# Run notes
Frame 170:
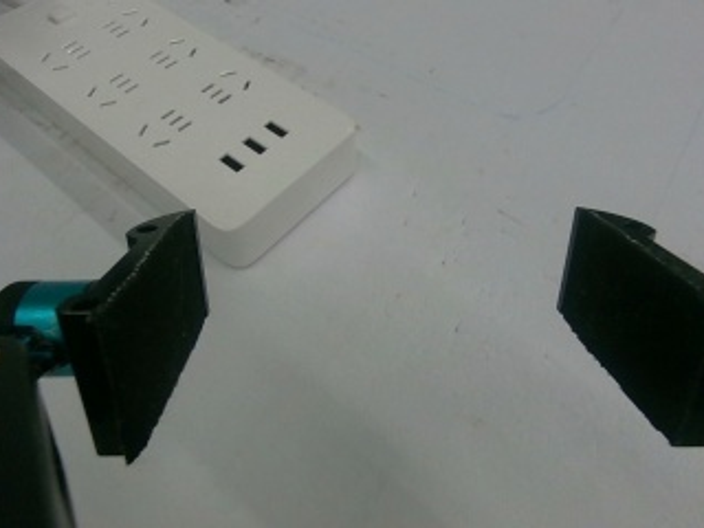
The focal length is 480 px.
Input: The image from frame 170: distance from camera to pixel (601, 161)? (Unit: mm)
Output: approximately 251mm
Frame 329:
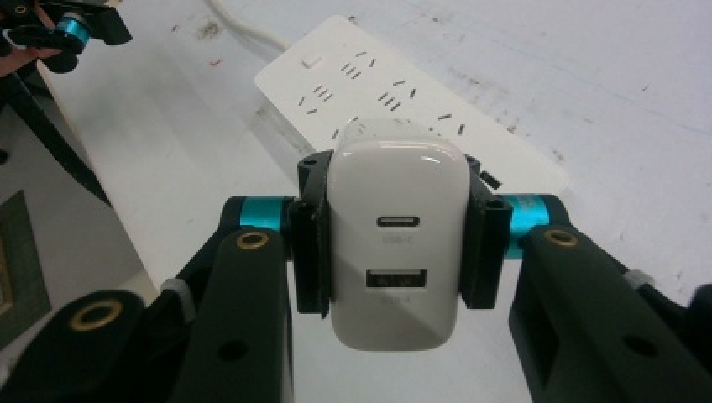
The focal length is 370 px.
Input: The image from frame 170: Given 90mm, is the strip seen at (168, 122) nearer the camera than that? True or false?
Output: false
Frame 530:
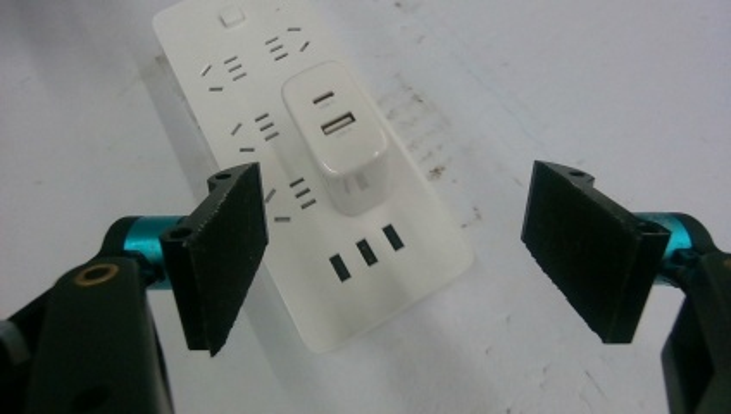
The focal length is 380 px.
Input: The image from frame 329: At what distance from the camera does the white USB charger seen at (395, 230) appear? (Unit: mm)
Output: approximately 93mm
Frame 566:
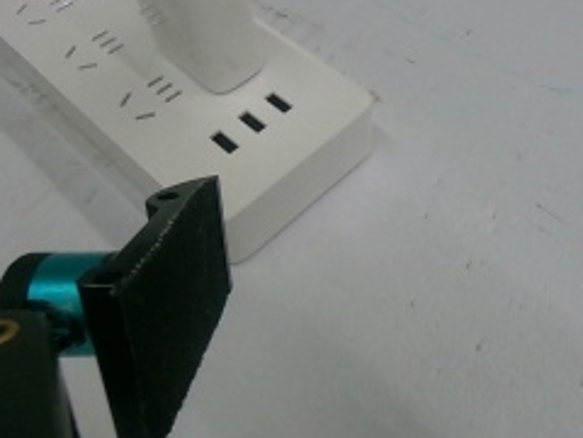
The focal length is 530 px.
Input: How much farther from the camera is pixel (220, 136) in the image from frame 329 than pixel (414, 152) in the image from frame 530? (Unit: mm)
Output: 84mm
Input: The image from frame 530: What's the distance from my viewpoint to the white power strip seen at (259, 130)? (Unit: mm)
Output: approximately 189mm
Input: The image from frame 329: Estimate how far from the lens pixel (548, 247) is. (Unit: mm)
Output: approximately 75mm
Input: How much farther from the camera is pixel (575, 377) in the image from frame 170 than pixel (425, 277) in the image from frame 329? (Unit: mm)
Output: 94mm
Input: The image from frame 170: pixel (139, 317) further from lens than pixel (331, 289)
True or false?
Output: false
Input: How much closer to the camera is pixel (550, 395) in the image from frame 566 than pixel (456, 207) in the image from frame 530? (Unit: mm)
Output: 38mm
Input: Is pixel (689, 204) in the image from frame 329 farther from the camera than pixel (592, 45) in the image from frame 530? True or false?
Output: false
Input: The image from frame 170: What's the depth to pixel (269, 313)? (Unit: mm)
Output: approximately 202mm
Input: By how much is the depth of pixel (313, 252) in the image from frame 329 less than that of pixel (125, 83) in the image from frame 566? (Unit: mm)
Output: 140mm
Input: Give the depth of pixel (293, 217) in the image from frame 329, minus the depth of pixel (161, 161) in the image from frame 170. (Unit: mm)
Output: -122mm
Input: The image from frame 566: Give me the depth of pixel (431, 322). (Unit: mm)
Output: approximately 188mm
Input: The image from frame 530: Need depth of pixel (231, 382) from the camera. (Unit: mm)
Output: approximately 180mm
